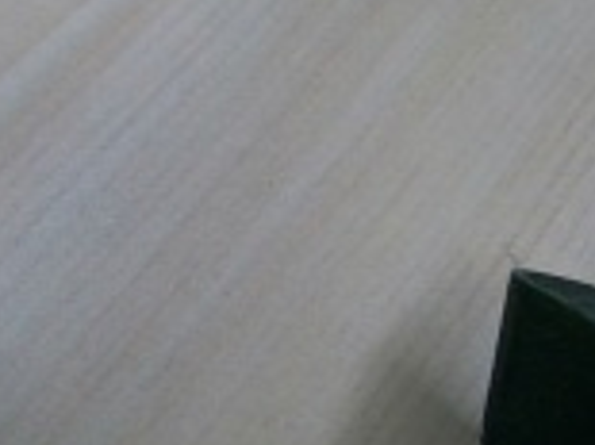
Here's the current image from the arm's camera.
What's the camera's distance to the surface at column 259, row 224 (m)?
0.118 metres

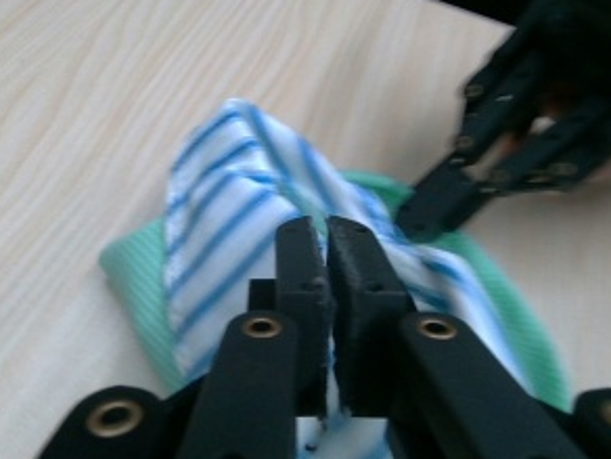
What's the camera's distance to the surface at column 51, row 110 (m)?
0.229 metres

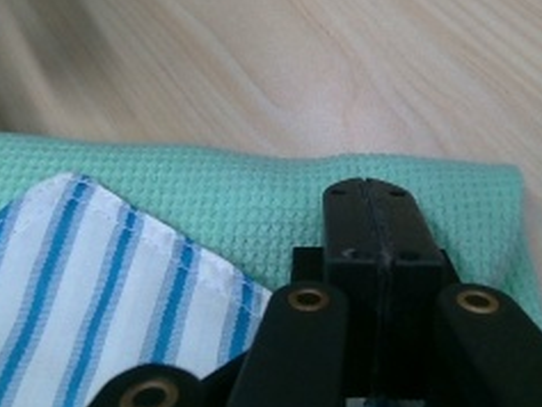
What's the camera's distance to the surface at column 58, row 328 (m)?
0.120 metres

